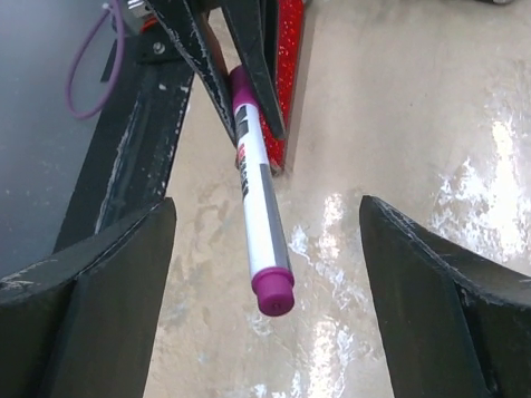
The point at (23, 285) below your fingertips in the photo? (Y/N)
Y

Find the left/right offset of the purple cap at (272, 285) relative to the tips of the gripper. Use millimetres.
right by 2 mm

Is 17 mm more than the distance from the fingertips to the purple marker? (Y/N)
N

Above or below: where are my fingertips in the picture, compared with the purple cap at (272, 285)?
above

